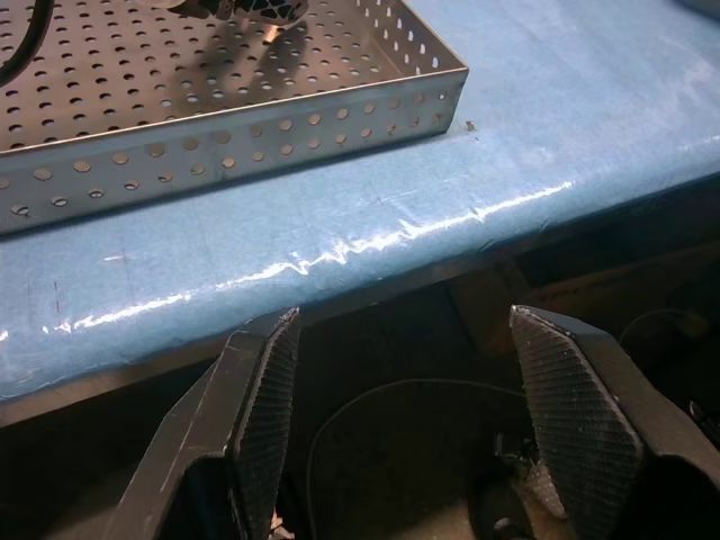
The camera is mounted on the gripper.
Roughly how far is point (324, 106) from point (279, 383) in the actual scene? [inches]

about 6.8in

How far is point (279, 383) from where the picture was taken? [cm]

about 8.3cm

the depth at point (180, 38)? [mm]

about 293mm

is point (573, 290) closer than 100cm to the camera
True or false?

true

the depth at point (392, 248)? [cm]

about 22.4cm

